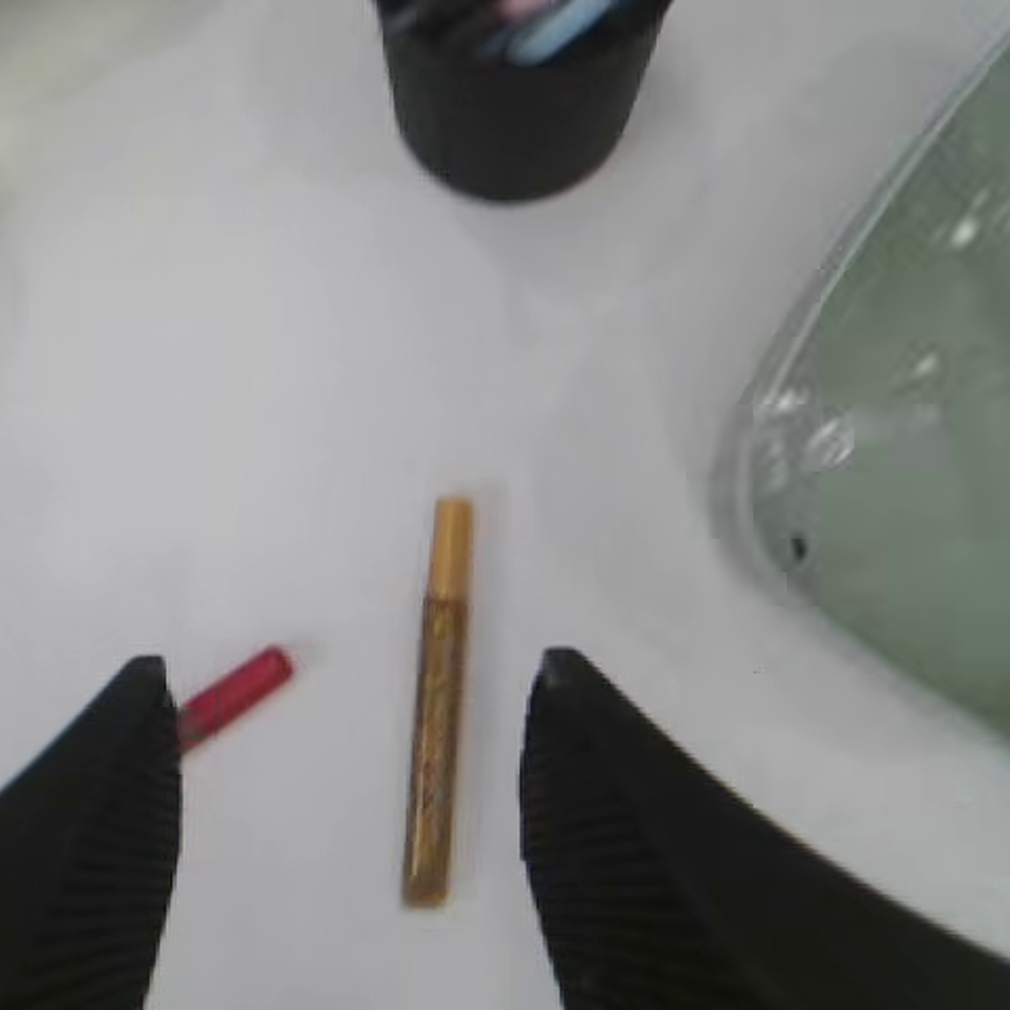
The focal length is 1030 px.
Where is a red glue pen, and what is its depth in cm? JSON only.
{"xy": [234, 697], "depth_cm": 32.8}
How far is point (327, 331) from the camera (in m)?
0.35
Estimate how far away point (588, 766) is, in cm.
9.2
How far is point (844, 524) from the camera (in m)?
0.32
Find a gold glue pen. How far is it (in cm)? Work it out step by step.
Pixel: (434, 701)
Endpoints: (423, 906), (455, 497)
Size in the image = sqrt((455 - 423)^2 + (906 - 497)^2) = 410 px
Physical size ≈ 12.5 cm
Distance = focal length * physical size / size in the image = 1030 * 12.5 / 410 = 31.4 cm
